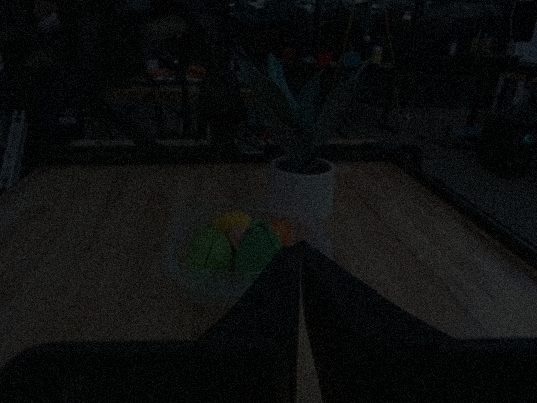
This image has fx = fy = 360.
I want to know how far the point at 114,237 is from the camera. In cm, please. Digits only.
47.3
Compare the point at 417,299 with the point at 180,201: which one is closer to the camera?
point at 417,299
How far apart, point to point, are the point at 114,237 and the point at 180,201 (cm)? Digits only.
12.9
